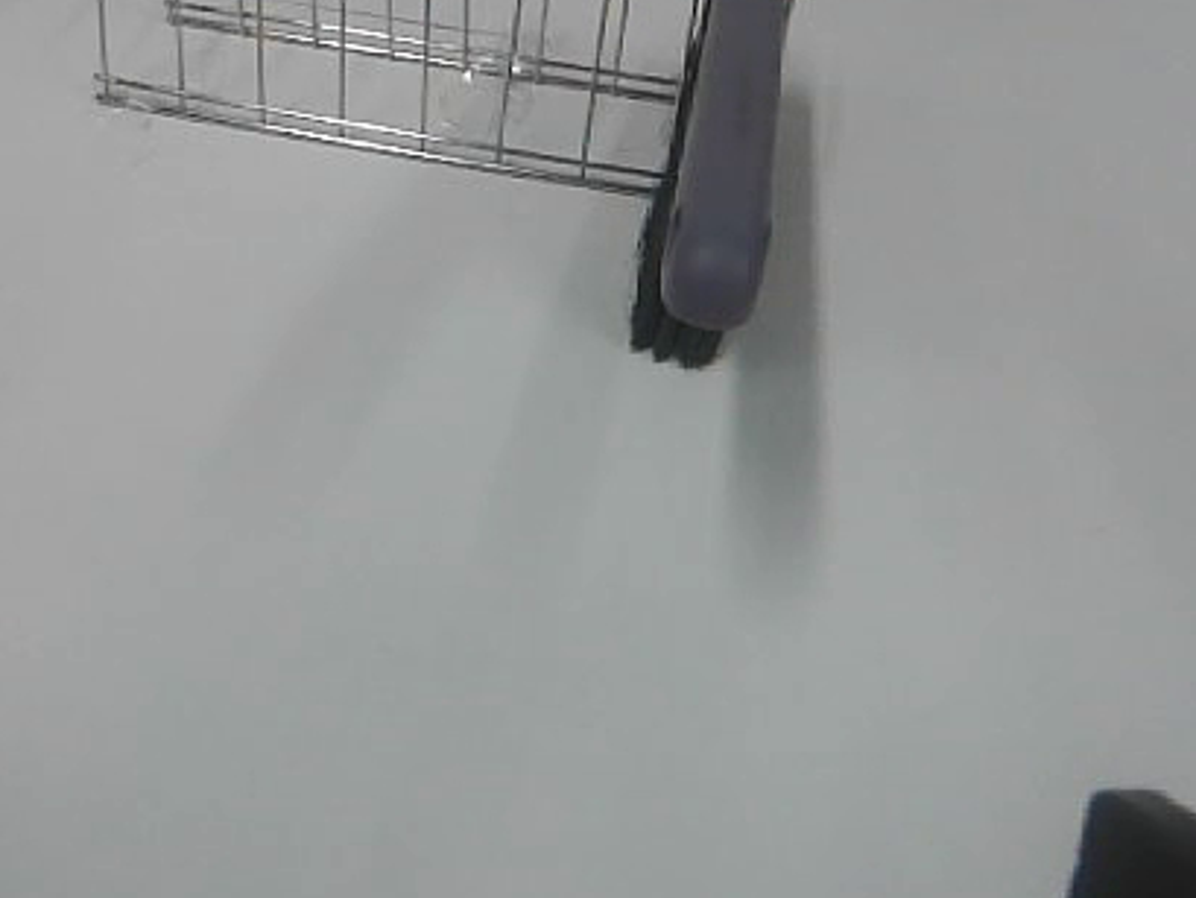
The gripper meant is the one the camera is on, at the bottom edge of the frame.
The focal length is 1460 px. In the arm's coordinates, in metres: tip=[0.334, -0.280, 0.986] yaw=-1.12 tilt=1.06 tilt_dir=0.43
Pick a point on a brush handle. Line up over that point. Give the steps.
Brush handle: at (723, 191)
Going straight down, the gripper lands: below the image
Gap right in the image ≈ 0.069 m
Gap up in the image ≈ 0.270 m
Image right, in the arm's axes = (cos(yaw), sin(yaw)) = (cos(-1.12), sin(-1.12)) = (0.436, -0.900)
Image up, in the arm's axes = (-sin(yaw), cos(yaw)) = (0.900, 0.436)
Move = gap right × image right + gap up × image up = 0.069 × (0.436, -0.900) + 0.270 × (0.900, 0.436) = (0.273, 0.056) m
Target = tip + move = (0.334, -0.280) + (0.273, 0.056) = (0.607, -0.224) m
Length of the move = √(0.273² + 0.056²) = 0.279 m
Lined up before the move (within 0.02 m)? 0.279 ≥ 0.02, so no
